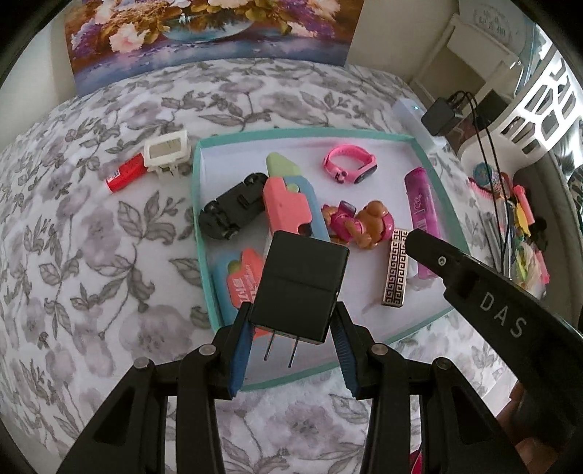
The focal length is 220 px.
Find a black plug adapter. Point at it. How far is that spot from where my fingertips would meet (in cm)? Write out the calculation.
Where the fingertips would meet: pixel (290, 308), depth ≈ 13.1 cm
Black plug adapter: pixel (302, 275), depth ≈ 10.8 cm
Forward = object depth − fingertip depth = 10.8 − 13.1 = -2.3 cm
Right of the fingertips ≈ 0.6 cm
Down from the fingertips ≈ -2.2 cm
Straight-line distance = √(forward² + right² + down²) = √((-2.3)² + 0.6² + (-2.2)²) = 3.2 cm
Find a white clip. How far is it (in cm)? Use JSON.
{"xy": [164, 152], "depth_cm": 19.3}
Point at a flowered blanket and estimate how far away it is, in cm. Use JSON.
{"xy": [100, 277], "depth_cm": 16.4}
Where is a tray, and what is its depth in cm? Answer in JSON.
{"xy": [225, 158], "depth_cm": 22.2}
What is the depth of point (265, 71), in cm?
29.6
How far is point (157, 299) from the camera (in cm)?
17.2
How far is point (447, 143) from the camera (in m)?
0.338
